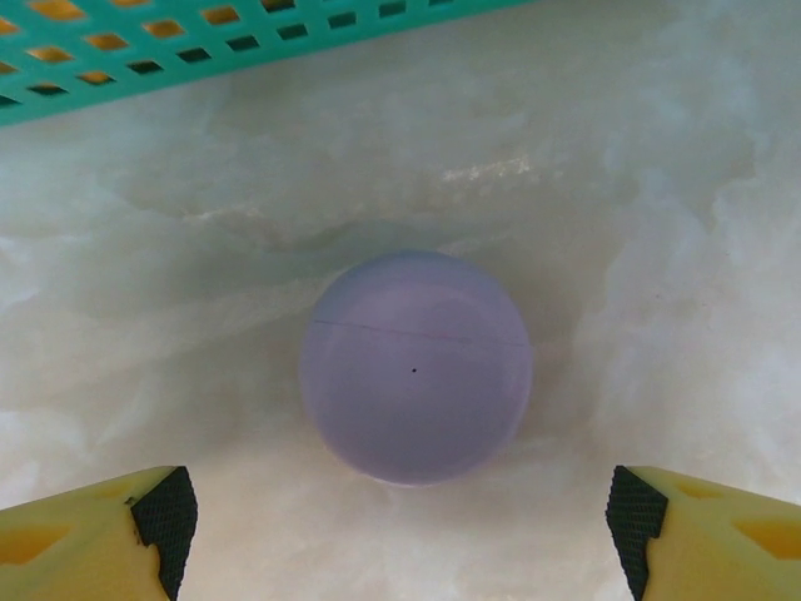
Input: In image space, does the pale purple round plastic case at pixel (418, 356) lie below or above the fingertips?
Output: Above.
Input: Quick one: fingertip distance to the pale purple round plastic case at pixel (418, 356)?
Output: 0.028 meters.
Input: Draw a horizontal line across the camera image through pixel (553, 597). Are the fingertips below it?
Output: No.
